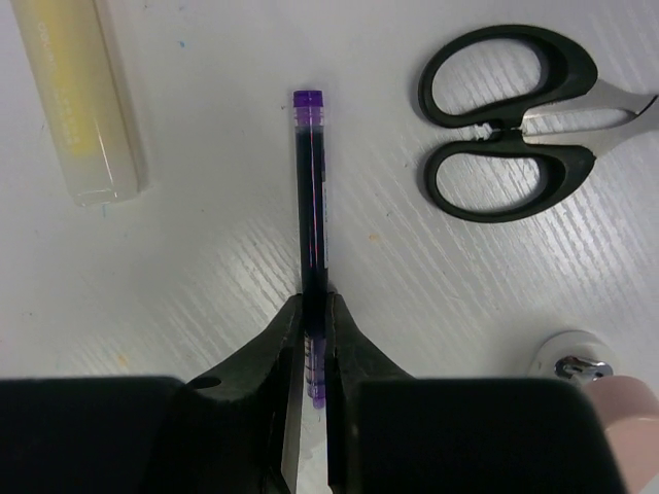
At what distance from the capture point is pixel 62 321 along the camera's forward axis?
16.0cm

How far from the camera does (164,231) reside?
0.145m

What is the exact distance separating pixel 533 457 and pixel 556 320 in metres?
0.130

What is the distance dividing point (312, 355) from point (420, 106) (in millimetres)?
82

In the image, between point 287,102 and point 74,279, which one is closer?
point 287,102

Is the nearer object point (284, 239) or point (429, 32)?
point (429, 32)

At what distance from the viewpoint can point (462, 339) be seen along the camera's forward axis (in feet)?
0.483

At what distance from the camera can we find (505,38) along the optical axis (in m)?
0.118

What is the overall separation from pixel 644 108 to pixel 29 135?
199 millimetres

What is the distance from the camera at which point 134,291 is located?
0.153 m

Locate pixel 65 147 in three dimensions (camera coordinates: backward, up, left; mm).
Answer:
(-129, 33, 85)

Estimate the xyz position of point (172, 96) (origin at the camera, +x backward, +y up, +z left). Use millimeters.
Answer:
(-131, 50, 52)

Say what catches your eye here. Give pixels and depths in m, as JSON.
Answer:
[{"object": "dark purple pen", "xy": [310, 186], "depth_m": 0.133}, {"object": "pale yellow tube", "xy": [82, 104], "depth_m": 0.126}]

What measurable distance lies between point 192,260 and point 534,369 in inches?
5.12

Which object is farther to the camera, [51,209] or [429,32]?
[51,209]

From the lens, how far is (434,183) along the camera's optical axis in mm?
130

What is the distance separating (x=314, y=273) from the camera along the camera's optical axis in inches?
5.57

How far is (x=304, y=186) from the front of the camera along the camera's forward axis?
5.26 inches
